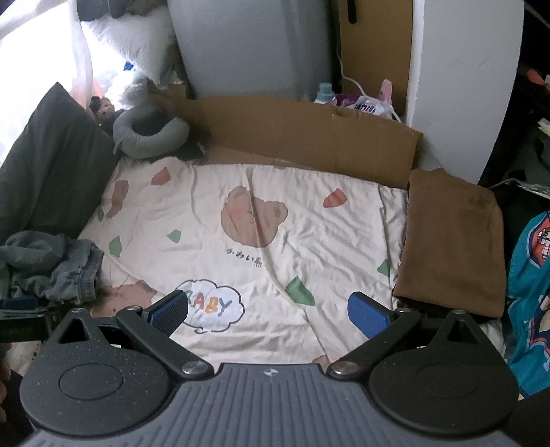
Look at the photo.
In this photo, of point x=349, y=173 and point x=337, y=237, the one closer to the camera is point x=337, y=237.
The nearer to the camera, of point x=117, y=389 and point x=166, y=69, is point x=117, y=389.
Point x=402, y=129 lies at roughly 0.53 meters from the camera.
